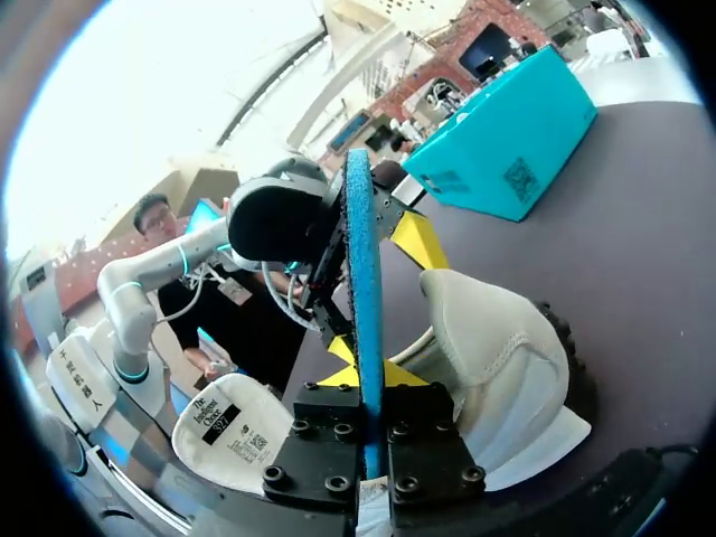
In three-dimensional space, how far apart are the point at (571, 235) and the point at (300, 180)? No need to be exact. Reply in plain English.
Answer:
The distance is about 27 centimeters.
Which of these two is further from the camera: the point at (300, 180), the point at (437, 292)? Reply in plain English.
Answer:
The point at (300, 180) is deeper.
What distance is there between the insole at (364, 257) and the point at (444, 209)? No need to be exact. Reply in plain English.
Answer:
The distance is about 51 centimeters.
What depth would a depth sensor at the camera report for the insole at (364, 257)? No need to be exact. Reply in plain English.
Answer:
Depth: 6 centimeters.
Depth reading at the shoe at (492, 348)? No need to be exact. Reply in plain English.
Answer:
The camera is 7 centimeters from the shoe at (492, 348).
